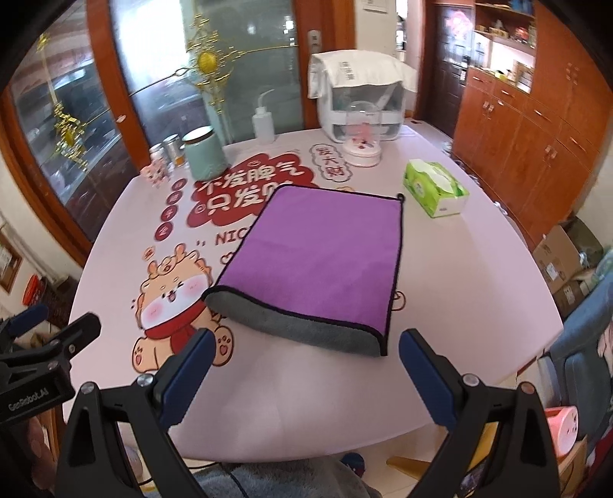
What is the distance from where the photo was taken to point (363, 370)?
292 mm

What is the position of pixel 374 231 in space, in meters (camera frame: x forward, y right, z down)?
(0.430, 0.129, -0.061)

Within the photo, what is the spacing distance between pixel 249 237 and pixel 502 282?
51.7cm

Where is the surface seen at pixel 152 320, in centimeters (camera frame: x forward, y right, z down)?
(35.1, -28.1, 10.4)

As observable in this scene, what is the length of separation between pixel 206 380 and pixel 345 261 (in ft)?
0.969

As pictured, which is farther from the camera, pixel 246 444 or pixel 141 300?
pixel 141 300

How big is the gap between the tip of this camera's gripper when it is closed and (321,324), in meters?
0.201

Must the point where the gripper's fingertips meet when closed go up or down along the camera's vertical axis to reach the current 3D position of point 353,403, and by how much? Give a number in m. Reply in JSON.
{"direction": "down", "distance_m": 0.149}

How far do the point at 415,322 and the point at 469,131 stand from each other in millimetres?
2221

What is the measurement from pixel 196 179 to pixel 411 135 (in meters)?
0.740

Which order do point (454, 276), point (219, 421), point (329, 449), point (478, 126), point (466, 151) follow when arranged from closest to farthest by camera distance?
point (329, 449) < point (219, 421) < point (454, 276) < point (478, 126) < point (466, 151)

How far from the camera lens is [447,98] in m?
2.051

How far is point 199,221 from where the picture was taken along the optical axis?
0.491 m

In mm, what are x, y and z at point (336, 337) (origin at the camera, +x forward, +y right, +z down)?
(308, 40, 101)

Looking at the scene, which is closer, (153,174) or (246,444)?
(246,444)

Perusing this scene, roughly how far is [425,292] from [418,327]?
6.6 centimetres

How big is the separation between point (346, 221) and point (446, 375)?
1.311 ft

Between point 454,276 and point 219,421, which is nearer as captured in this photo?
point 219,421

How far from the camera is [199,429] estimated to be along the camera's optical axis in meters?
0.247

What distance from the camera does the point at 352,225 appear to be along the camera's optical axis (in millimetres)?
441

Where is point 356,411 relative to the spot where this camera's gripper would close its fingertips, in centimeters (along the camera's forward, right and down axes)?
(13.0, 6.3, 15.8)

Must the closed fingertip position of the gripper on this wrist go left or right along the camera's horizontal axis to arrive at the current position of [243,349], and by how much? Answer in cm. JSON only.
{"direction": "left", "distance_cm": 9.5}

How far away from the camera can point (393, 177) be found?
540 mm

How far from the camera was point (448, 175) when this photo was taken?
1.413ft

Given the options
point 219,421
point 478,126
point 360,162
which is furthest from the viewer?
point 478,126

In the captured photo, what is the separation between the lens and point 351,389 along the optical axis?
277 millimetres

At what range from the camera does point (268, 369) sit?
0.301 metres
